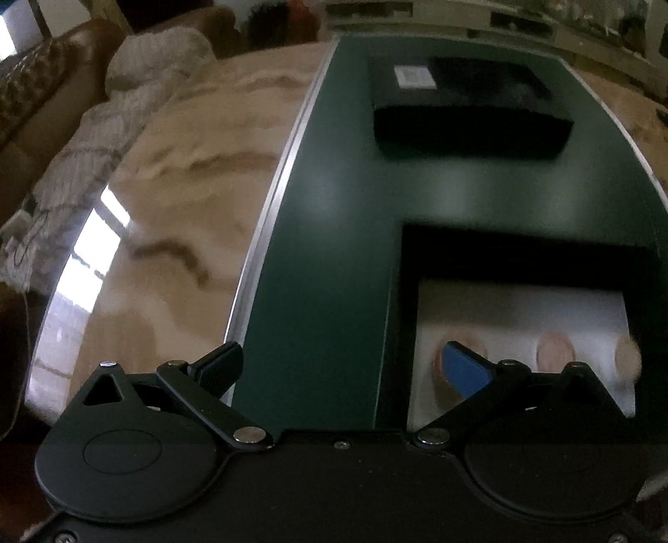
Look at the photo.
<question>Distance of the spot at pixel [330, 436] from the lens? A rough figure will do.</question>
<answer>Its depth is about 6 cm.</answer>
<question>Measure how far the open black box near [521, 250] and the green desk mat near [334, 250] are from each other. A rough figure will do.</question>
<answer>My estimate is 16 cm.</answer>
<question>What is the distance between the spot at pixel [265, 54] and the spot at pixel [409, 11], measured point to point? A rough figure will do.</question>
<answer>Around 130 cm, point to point.</answer>
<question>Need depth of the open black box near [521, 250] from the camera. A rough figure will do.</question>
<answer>Around 21 cm.</answer>
